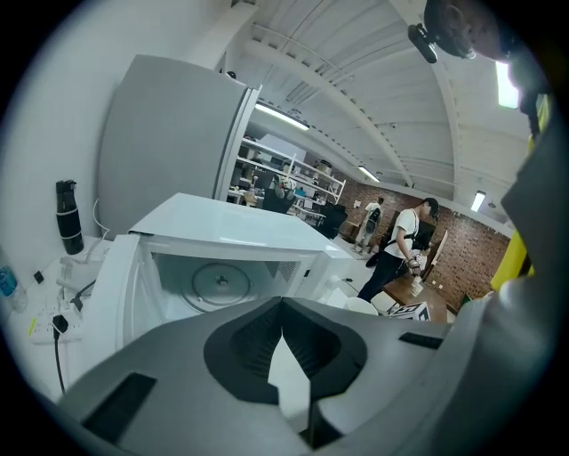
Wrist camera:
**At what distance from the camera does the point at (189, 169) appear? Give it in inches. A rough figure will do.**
17 in

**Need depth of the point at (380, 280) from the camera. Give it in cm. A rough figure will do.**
134 cm

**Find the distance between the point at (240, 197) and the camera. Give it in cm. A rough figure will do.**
246 cm

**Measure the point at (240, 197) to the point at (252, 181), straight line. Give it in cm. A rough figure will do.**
42 cm

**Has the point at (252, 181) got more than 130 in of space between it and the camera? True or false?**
false

